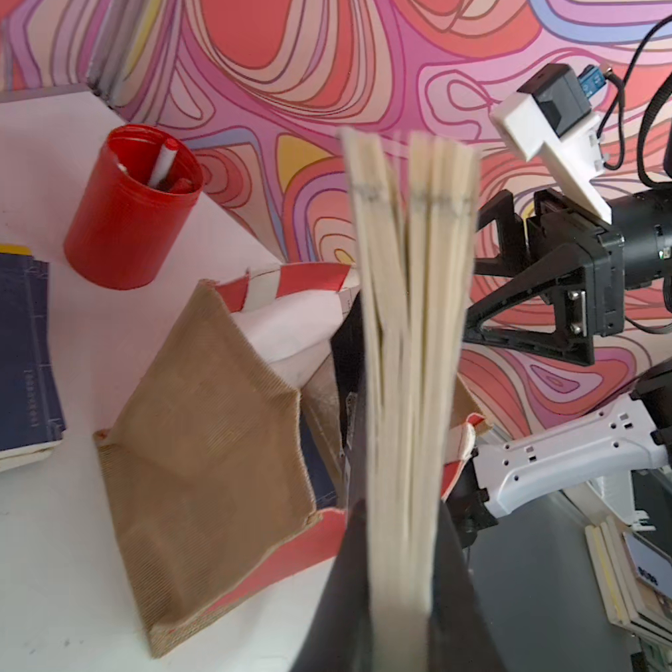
Can you estimate how long the red pen cup located at <129, 219> is?
A) 18.4 cm
B) 39.8 cm
A) 18.4 cm
